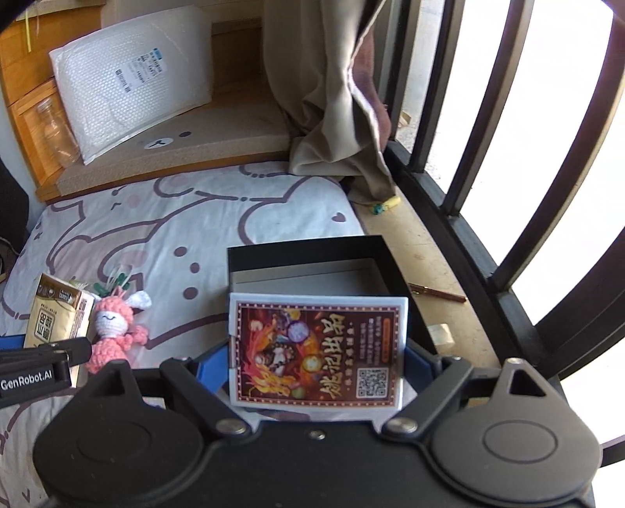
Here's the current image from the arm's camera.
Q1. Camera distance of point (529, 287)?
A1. About 12.1 in.

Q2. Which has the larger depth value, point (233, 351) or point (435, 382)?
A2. Point (233, 351).

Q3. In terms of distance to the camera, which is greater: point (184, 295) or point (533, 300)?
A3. Point (184, 295).

